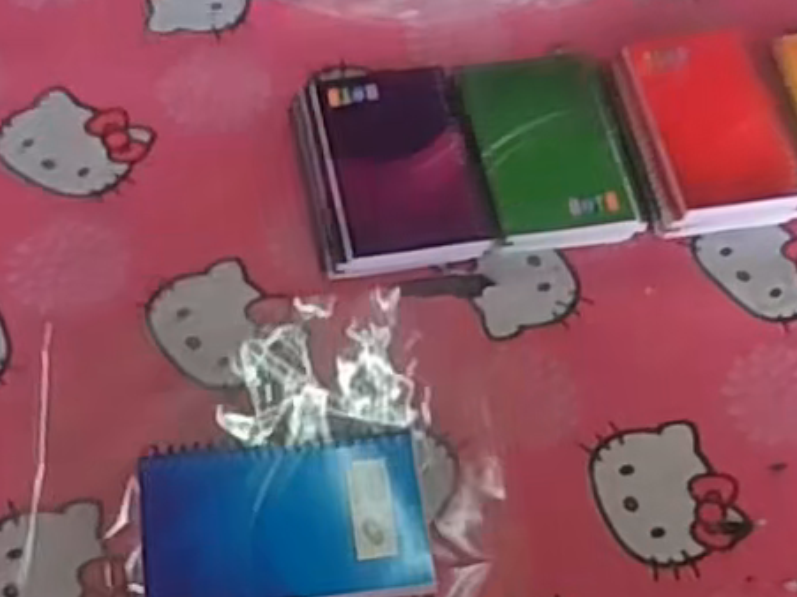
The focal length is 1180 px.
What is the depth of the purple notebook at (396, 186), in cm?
68.4
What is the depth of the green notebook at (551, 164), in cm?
70.0
